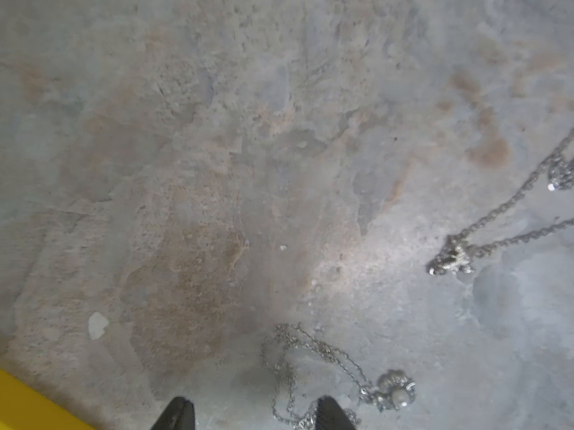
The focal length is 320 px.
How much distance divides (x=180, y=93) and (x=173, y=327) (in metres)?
0.070

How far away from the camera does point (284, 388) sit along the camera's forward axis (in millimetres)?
110

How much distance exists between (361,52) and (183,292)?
86mm

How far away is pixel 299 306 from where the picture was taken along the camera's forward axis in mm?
106

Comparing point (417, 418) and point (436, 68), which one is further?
point (417, 418)

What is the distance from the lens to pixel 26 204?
90 mm

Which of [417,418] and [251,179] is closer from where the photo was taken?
[251,179]

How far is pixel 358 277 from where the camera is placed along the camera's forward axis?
0.106 metres

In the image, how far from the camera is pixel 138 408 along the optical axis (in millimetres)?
106

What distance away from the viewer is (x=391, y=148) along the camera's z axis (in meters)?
0.100

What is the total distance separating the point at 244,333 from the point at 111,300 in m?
0.045

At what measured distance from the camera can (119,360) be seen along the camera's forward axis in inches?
4.01

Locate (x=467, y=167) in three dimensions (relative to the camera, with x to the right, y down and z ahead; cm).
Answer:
(5.4, -1.3, 10.4)

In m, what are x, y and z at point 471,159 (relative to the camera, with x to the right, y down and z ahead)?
(0.055, -0.015, 0.103)

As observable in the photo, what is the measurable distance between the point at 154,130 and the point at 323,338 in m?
0.083

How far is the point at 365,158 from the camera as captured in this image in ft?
0.327
